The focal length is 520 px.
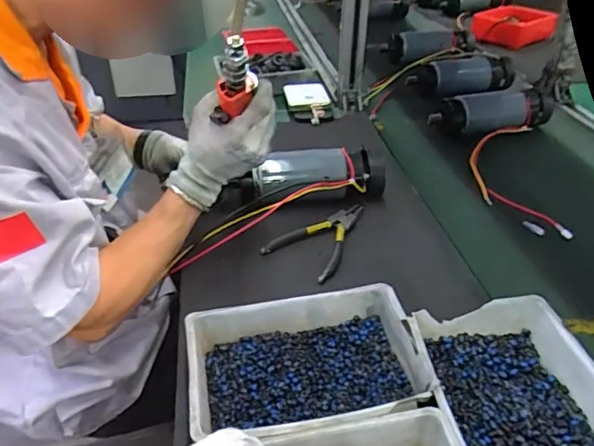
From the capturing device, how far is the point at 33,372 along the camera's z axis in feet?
2.086

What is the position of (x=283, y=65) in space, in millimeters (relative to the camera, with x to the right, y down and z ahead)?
(-29, -338, 1121)

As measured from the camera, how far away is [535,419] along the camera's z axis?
45.2 cm

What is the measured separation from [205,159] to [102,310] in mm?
196

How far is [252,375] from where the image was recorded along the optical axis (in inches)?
19.32

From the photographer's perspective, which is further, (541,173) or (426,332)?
(541,173)

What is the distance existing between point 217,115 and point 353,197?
26.7cm

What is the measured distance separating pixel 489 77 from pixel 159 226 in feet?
2.807

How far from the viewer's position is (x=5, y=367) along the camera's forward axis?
0.646 m

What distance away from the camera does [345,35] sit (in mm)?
963

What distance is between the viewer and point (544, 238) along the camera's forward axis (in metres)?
0.723

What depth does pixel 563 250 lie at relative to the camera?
0.716 metres

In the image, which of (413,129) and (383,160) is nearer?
(383,160)

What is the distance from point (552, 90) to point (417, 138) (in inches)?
14.42

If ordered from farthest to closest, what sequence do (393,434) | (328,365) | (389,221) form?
(389,221) > (328,365) > (393,434)

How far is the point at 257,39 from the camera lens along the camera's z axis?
1.219 metres

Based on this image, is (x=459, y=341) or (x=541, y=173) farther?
(x=541, y=173)

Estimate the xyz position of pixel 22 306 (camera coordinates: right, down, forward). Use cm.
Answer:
(-25.5, 7.7, 48.6)

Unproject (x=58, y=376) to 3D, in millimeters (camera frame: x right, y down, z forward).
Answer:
(-287, 184, 631)

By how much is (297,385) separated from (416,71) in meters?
0.878

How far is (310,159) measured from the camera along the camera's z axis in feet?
2.473

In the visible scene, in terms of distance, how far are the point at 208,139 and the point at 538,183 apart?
2.316ft

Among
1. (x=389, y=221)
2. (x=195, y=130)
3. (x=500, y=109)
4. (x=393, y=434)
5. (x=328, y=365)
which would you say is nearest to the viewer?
(x=393, y=434)
